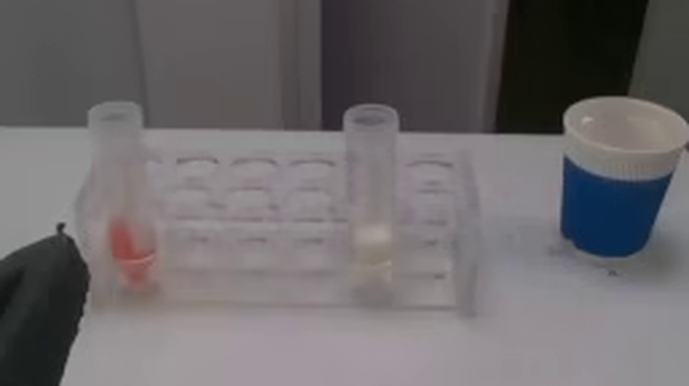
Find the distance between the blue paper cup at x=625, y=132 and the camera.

From the lens, the blue paper cup at x=625, y=132 is about 55.8 centimetres away.

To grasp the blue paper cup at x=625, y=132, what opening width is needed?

For the blue paper cup at x=625, y=132, the width is 6.3 centimetres.

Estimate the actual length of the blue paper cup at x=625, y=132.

From one end to the other, the blue paper cup at x=625, y=132 is roughly 10.0 centimetres.

